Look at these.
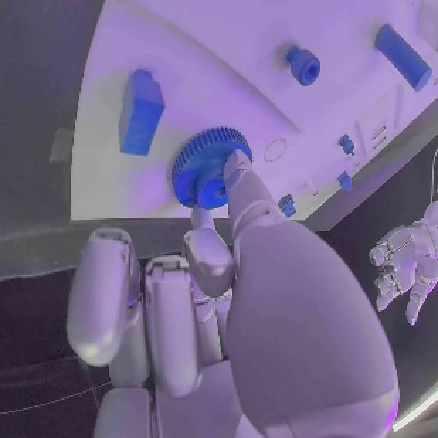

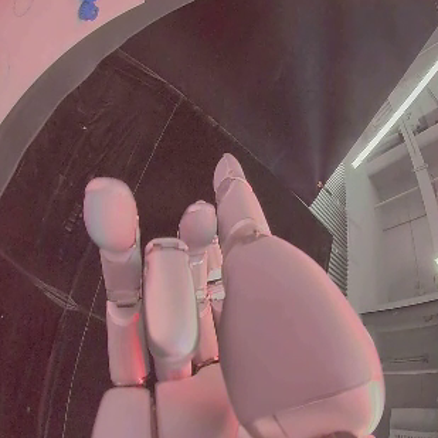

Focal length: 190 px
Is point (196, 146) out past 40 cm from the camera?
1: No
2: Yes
2
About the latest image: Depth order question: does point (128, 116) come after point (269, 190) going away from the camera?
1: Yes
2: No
2
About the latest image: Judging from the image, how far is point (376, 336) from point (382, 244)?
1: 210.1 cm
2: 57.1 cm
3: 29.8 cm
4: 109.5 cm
4
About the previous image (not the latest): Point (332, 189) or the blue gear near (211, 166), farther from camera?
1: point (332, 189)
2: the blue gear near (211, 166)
1
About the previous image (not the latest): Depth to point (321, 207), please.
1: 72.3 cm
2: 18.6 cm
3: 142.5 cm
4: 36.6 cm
4
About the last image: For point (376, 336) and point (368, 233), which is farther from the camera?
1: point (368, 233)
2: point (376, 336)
1
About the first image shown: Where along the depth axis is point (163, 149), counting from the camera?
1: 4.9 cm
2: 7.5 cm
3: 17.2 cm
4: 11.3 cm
4
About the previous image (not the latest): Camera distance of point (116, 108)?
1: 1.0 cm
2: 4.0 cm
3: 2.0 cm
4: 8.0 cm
4
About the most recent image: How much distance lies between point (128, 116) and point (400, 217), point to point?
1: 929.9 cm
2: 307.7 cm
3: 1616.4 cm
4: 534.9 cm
2
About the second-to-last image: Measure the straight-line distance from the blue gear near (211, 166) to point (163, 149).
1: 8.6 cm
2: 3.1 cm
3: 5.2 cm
2
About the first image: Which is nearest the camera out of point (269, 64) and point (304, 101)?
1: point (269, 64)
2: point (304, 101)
1
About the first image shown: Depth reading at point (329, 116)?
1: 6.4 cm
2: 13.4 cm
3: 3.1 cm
2
